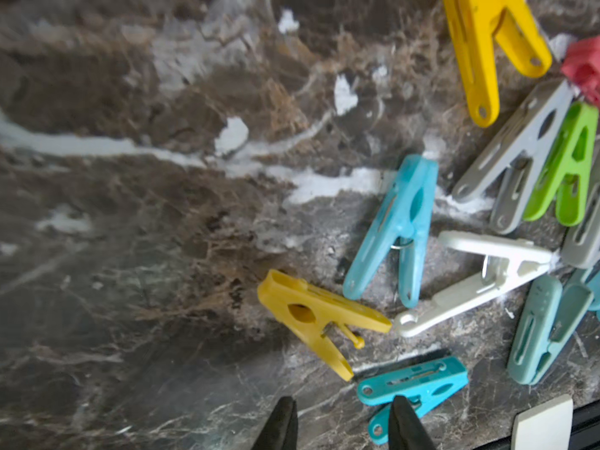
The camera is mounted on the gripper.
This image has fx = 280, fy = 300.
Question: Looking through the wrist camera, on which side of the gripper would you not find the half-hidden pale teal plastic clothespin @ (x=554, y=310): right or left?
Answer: Left

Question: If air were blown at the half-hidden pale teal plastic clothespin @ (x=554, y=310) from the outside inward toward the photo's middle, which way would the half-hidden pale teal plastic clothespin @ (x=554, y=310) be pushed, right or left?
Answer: Left

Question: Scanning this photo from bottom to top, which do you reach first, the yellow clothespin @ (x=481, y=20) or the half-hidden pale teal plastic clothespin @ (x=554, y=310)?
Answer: The half-hidden pale teal plastic clothespin

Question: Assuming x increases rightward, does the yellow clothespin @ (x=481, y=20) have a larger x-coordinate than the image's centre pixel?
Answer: Yes

